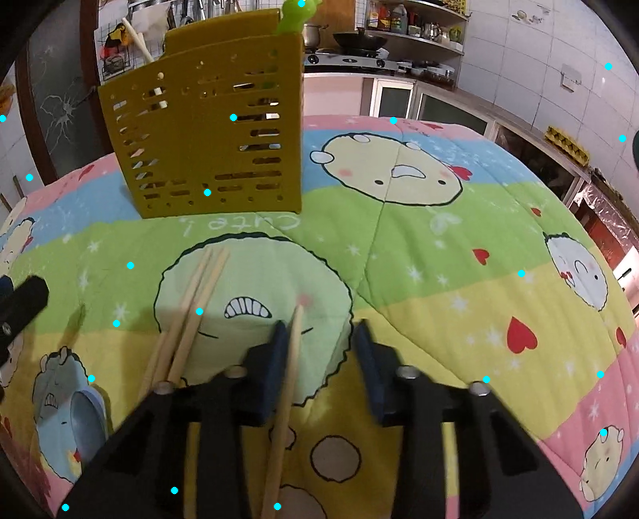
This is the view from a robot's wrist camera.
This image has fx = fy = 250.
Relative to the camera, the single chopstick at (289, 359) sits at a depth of 11.1 centimeters.
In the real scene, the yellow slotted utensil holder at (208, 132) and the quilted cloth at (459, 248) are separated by 18.9 centimeters, point to point.
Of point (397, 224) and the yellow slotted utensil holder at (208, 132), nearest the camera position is the yellow slotted utensil holder at (208, 132).
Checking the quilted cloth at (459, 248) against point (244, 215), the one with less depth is the quilted cloth at (459, 248).
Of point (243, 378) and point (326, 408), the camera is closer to point (243, 378).
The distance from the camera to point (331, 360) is 11.3 centimeters.
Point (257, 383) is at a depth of 7.3 centimeters.
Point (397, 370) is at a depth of 7.9 centimeters.
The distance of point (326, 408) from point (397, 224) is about 13.0 centimeters.
